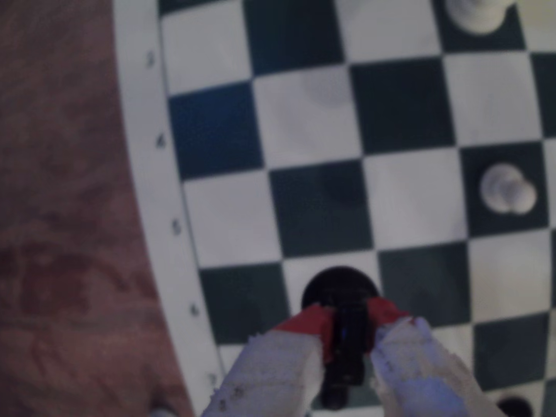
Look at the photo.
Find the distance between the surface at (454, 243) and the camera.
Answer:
about 0.175 metres
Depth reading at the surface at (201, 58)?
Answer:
about 0.182 metres
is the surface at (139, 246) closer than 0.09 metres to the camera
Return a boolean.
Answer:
false
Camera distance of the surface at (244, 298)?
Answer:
about 0.194 metres
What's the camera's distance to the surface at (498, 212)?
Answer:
about 0.170 metres
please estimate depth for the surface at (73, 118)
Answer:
about 0.197 metres
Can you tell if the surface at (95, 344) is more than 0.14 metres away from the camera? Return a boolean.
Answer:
true
